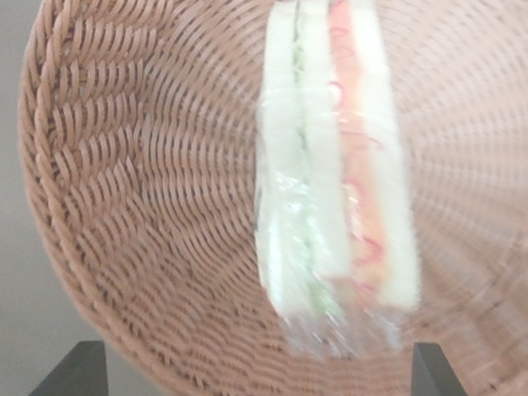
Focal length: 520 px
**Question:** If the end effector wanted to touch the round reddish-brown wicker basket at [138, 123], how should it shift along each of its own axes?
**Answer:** 7.5 centimetres left, then 6.5 centimetres up, then 12.9 centimetres forward

